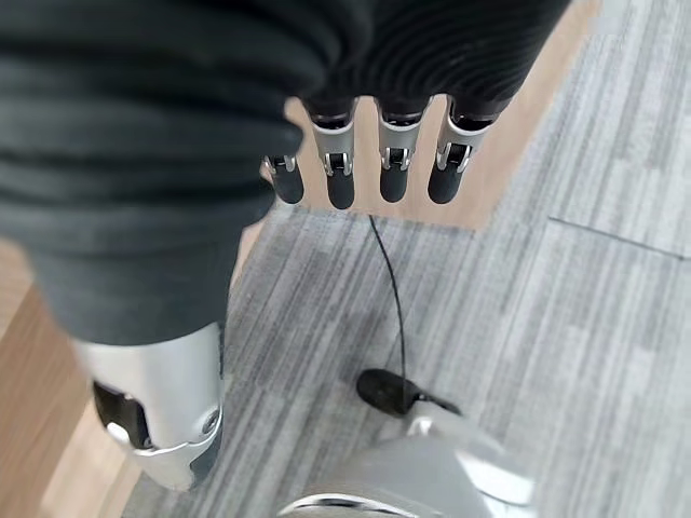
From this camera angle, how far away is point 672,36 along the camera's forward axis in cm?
65.6

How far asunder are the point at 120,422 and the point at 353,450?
576 mm

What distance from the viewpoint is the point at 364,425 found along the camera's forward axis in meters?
0.59

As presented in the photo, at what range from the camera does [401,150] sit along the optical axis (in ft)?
0.53

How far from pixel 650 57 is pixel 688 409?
2.131 feet

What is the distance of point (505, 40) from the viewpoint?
64mm

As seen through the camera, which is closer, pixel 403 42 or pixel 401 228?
pixel 403 42

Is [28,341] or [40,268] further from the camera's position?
[28,341]

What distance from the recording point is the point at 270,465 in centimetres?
59.3

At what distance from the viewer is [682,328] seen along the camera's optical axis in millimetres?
549

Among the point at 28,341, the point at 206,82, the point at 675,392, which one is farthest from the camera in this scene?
the point at 28,341

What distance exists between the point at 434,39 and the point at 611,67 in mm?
876

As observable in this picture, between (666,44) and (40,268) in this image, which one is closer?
(40,268)

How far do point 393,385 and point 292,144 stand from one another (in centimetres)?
56.9

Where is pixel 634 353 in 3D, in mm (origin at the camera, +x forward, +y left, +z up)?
(553, -494, -125)

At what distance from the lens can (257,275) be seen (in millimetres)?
674

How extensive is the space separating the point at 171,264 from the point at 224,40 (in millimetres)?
34

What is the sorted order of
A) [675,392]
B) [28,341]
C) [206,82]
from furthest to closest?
[28,341], [675,392], [206,82]

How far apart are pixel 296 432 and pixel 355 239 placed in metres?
0.37

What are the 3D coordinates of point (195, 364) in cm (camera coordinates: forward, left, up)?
(7.3, 2.8, -1.9)

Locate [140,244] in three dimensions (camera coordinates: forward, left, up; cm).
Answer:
(5.2, 2.8, 0.5)

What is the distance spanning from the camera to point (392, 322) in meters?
0.62

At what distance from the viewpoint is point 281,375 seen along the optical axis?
62.5 cm
